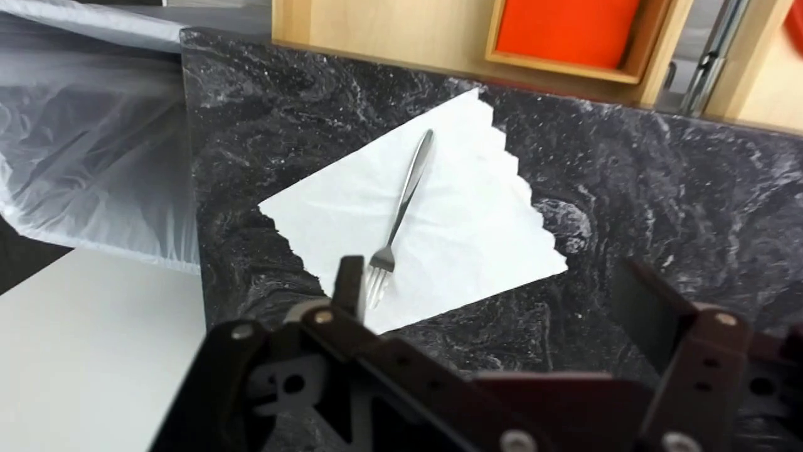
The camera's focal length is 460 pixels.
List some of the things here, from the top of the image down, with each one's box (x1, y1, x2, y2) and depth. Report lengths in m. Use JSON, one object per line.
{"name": "orange wooden tray", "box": [486, 0, 672, 84], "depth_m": 0.473}
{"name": "wooden drawer", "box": [272, 0, 692, 106], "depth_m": 0.512}
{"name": "clear plastic bag", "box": [0, 14, 199, 273], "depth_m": 0.824}
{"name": "white paper napkin", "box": [259, 90, 566, 333], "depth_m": 0.441}
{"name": "silver fork", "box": [365, 129, 433, 309], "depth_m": 0.464}

